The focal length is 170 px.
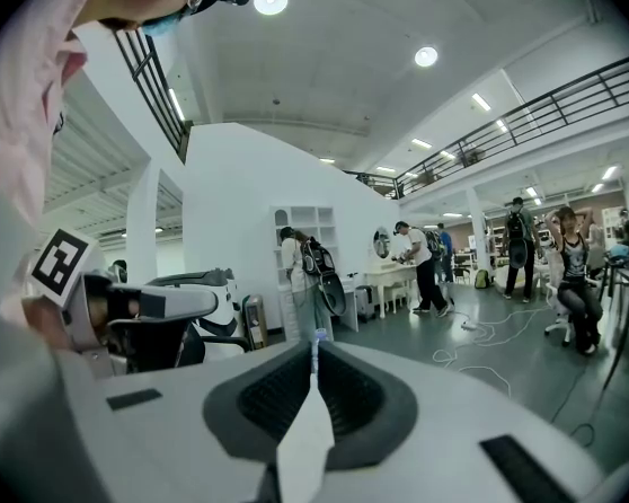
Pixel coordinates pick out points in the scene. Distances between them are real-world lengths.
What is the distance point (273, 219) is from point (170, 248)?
336.3 cm

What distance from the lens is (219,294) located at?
1100 millimetres

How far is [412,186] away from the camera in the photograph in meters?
4.885

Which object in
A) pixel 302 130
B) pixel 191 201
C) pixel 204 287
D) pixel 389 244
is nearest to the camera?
pixel 204 287

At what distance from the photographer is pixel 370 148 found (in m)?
5.892

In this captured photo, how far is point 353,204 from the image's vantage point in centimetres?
288.1

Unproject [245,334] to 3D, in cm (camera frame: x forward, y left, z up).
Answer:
(171.7, 78.5, -93.2)

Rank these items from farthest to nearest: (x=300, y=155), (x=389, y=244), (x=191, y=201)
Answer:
(x=389, y=244)
(x=300, y=155)
(x=191, y=201)

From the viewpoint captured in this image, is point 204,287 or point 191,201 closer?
point 204,287

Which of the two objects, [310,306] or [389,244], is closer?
[310,306]

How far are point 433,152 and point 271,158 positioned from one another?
7.111 m

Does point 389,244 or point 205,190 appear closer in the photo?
point 205,190

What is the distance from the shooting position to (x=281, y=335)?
226.3 cm

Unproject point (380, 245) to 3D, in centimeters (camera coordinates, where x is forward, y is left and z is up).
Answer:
(298.5, -120.6, 11.7)

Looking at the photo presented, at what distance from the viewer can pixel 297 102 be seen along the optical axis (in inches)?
162.43

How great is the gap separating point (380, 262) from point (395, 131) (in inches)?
190.25

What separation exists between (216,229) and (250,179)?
0.892 meters

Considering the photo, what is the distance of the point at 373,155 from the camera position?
5.922m

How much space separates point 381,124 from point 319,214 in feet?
16.825

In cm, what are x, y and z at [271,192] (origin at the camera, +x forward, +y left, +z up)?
(244.4, 65.2, 89.4)

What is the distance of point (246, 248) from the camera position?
226.0 centimetres

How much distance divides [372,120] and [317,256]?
6.051 m

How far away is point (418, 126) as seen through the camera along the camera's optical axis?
402.0 centimetres
